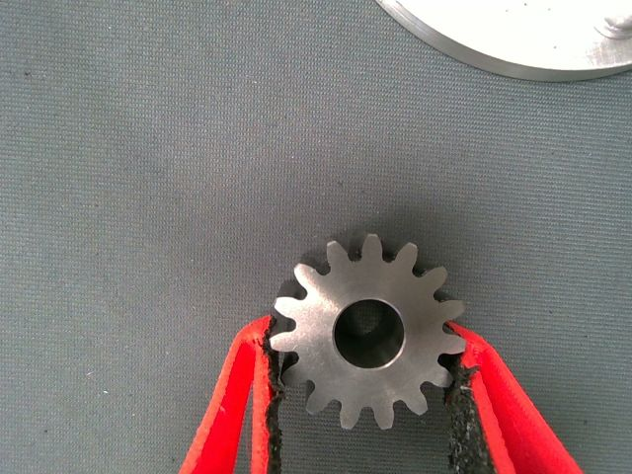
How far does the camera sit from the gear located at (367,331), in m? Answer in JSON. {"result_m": 0.094}
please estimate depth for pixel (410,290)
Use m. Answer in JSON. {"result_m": 0.084}
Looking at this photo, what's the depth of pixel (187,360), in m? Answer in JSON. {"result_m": 0.099}
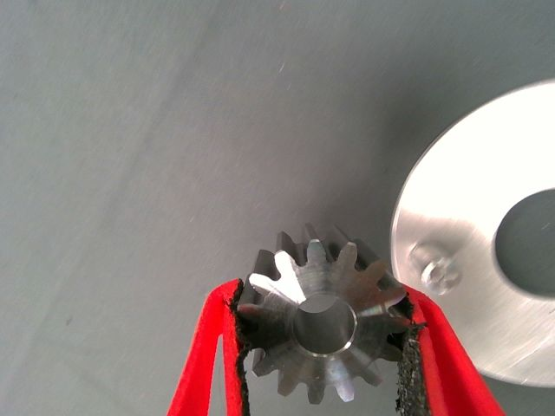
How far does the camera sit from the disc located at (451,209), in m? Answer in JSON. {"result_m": 0.145}
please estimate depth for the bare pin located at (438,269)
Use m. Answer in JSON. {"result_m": 0.150}
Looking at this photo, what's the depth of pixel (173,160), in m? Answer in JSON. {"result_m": 0.167}
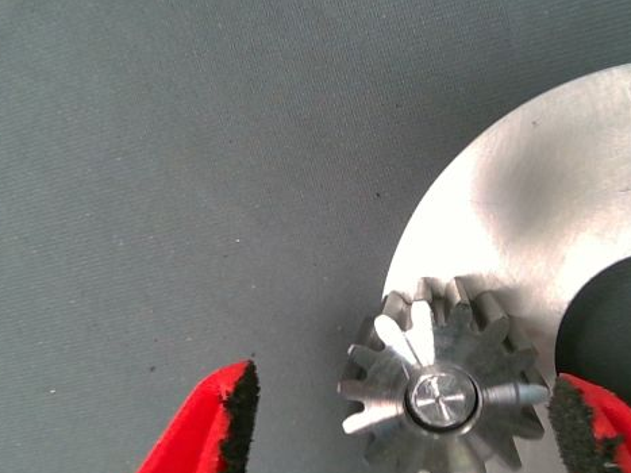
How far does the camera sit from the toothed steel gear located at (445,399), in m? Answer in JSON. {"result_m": 0.101}
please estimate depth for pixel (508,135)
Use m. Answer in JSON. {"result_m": 0.116}
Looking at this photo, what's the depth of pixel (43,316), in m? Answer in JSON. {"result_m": 0.152}
